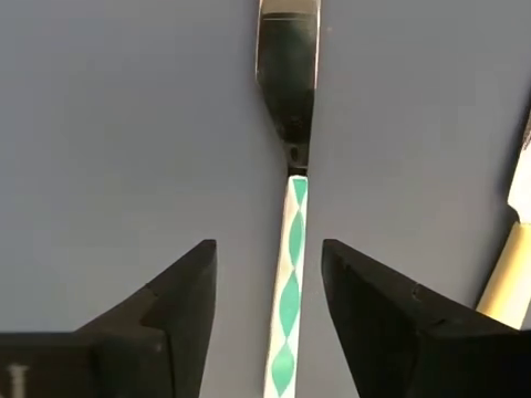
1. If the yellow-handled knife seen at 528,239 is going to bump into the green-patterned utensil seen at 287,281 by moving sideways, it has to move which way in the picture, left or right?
left
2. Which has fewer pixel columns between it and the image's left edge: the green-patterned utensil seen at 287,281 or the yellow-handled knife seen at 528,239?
the green-patterned utensil
